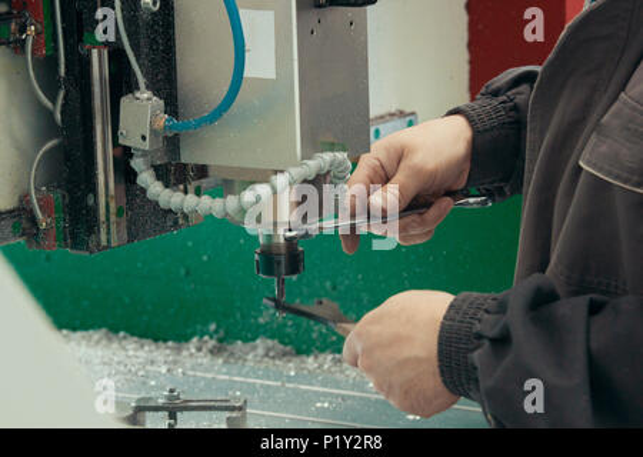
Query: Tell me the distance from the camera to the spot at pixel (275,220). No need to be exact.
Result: 4ft
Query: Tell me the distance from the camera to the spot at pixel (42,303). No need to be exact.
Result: 7ft
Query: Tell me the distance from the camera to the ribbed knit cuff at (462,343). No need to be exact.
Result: 4ft
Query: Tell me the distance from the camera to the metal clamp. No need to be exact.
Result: 5ft
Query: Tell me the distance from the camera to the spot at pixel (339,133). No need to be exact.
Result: 4ft
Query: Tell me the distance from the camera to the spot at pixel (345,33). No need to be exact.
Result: 4ft
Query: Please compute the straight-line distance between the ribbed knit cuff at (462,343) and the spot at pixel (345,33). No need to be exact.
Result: 1ft
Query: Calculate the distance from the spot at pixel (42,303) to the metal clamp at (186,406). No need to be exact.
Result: 3ft
